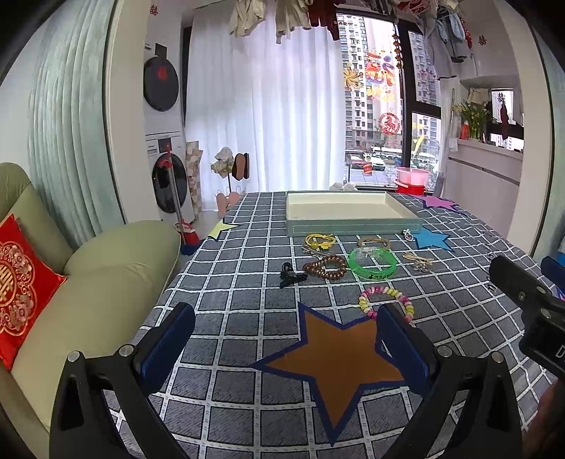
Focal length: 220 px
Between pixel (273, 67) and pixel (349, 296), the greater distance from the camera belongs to pixel (273, 67).
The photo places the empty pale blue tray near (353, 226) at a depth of 40.2 cm.
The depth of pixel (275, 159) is 199.4 cm.
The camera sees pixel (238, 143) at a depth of 195.0 cm.
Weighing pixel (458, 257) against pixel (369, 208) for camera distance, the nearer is pixel (458, 257).
